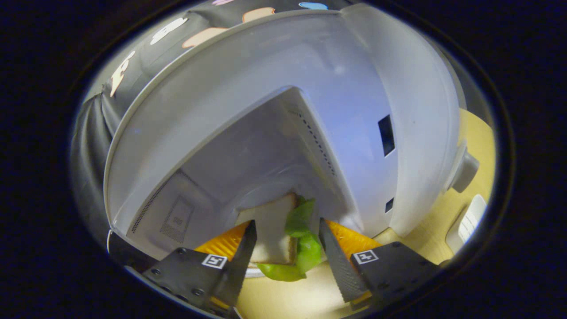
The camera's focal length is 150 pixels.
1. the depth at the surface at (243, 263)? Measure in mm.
The range from the camera to the surface at (243, 263) is 71 mm.
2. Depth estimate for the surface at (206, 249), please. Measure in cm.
The camera is separated from the surface at (206, 249) by 6.8 cm.
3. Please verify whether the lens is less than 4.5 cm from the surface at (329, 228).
No
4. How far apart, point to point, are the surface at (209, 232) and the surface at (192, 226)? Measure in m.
The distance from the surface at (209, 232) to the surface at (192, 226) is 0.040 m.
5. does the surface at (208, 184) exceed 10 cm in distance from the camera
Yes
